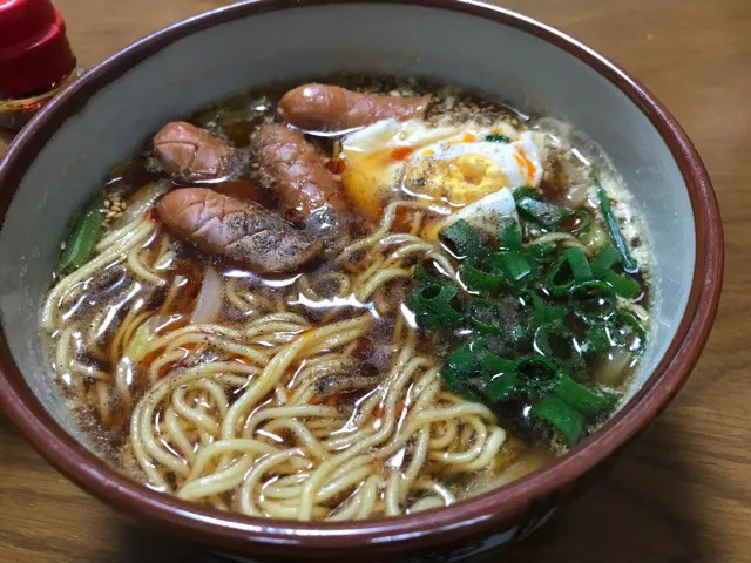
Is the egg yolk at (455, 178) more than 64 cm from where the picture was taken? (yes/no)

no

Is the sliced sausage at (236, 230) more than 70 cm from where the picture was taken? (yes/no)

no

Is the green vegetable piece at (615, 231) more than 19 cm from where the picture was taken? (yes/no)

yes

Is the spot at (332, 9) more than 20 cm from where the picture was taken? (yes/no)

yes

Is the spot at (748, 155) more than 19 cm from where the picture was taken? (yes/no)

yes

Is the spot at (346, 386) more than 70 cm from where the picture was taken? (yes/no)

no

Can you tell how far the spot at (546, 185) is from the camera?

31.3 cm

